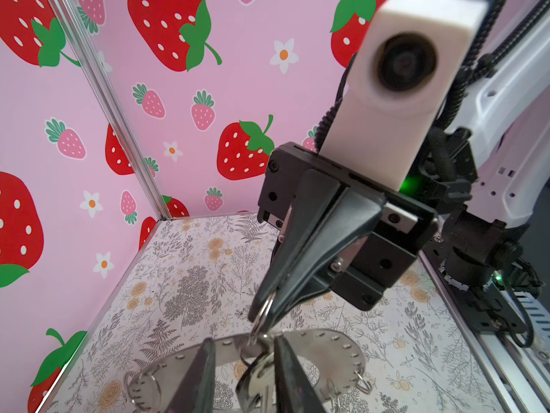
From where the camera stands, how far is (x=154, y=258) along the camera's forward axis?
612 mm

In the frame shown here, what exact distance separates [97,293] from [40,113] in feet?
1.29

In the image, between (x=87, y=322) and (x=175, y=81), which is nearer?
(x=87, y=322)

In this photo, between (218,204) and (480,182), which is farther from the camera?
(218,204)

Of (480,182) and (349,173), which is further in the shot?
(480,182)

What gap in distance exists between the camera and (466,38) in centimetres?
8.7

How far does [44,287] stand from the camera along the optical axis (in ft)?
1.30

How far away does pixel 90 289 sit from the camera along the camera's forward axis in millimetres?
494

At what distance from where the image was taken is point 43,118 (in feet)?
1.41

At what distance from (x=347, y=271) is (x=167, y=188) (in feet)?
2.44

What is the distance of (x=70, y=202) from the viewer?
47.1 centimetres

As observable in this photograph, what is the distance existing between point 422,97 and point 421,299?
0.46m

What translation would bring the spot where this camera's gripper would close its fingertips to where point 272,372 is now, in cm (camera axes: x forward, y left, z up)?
(1.4, -1.1, -1.7)

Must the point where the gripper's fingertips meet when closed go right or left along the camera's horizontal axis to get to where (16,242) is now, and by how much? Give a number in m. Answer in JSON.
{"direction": "left", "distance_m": 0.460}

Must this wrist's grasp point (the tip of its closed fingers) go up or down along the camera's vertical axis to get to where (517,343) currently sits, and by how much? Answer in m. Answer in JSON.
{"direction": "down", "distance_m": 0.132}

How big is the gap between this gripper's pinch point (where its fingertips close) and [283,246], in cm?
4.3

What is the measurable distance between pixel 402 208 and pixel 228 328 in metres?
0.41

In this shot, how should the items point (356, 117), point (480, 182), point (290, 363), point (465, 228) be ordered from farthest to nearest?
point (465, 228), point (480, 182), point (356, 117), point (290, 363)

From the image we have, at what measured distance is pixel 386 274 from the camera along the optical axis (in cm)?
14.8

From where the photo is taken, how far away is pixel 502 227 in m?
0.37

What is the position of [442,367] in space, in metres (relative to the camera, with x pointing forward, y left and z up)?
(0.370, -0.248, -0.225)

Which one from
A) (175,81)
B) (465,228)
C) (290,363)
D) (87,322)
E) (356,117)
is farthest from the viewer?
(175,81)

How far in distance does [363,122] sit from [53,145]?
616 millimetres

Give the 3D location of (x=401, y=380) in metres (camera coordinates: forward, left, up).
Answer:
(0.359, -0.185, -0.242)

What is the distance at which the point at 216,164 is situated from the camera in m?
0.70

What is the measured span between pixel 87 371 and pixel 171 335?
0.17 meters

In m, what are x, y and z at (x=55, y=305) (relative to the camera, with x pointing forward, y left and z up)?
(0.414, 0.453, -0.191)
